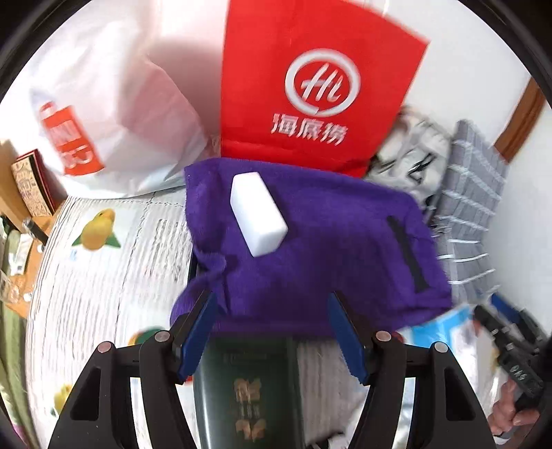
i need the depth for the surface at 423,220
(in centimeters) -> 28.4
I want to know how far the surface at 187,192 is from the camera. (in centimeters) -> 23.0
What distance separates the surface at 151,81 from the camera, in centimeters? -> 13.5
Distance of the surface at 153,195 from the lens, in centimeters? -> 25.5
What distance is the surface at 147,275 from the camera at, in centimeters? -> 20.5
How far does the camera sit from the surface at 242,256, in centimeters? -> 23.3
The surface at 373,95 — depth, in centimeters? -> 19.0
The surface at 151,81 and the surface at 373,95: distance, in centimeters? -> 24.5
